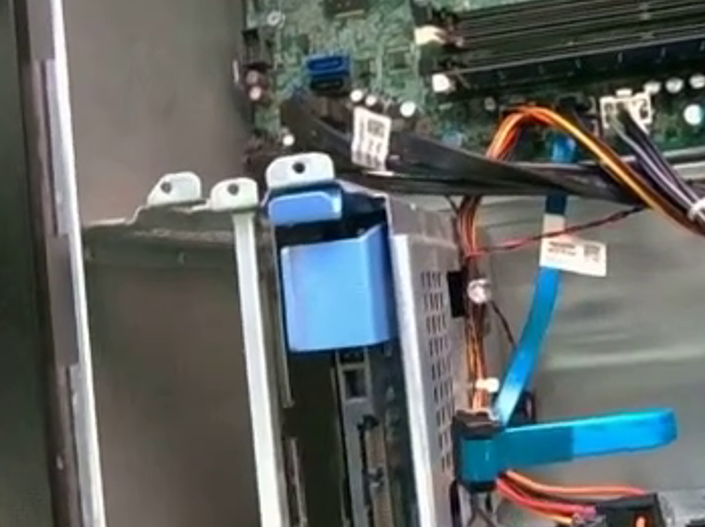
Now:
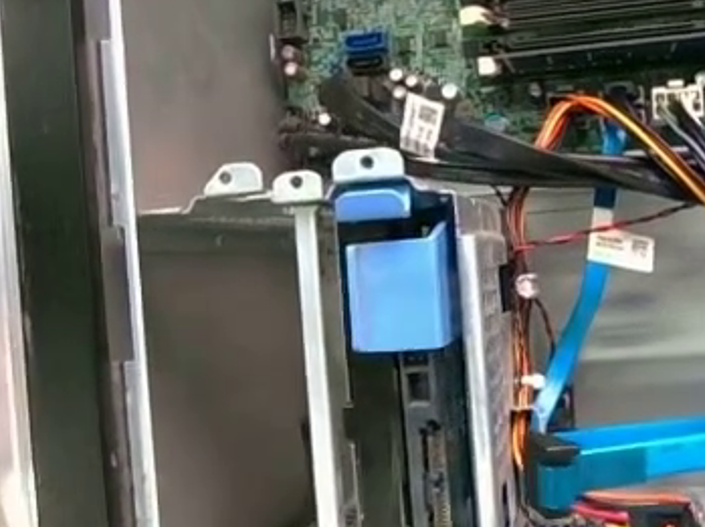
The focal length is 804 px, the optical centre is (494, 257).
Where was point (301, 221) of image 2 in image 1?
[240, 227]
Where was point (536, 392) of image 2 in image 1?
[492, 396]
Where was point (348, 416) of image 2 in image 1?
[288, 416]
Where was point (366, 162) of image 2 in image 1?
[298, 167]
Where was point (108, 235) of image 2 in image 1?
[53, 244]
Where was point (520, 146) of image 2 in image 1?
[469, 157]
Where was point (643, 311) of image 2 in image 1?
[608, 319]
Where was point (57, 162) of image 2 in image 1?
[3, 177]
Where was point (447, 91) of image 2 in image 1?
[406, 109]
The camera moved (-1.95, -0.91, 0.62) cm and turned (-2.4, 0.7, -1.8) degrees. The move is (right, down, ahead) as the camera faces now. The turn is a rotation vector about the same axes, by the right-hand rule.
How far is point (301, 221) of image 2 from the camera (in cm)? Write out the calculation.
In image 1: (240, 227)
Lens distortion: small
With the camera's turn undone = (240, 227) rotated by (2.4, -0.7, 1.8) degrees = (230, 185)
Shift in x = 230 - 301 = -71 px
Pixels from centre = 230 - 494 = -264 px
Depth = (focal length × move right - pixels from centre × move ahead) / shift = (804 × (-1.95) - (-264) × 0.62) / (-71) = (-1567.8 - (-163.68)) / (-71) = -1404.12 / (-71) = 19.8 cm
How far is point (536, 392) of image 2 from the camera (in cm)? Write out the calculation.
In image 1: (492, 396)
Lens distortion: small
With the camera's turn undone = (492, 396) rotated by (2.4, -0.7, 1.8) degrees = (478, 361)
Shift in x = 478 - 536 = -58 px
Pixels from centre = 478 - 494 = -16 px
Depth = (focal length × move right - pixels from centre × move ahead) / shift = (804 × (-1.95) - (-16) × 0.62) / (-58) = (-1567.8 - (-9.92)) / (-58) = -1557.88 / (-58) = 26.9 cm
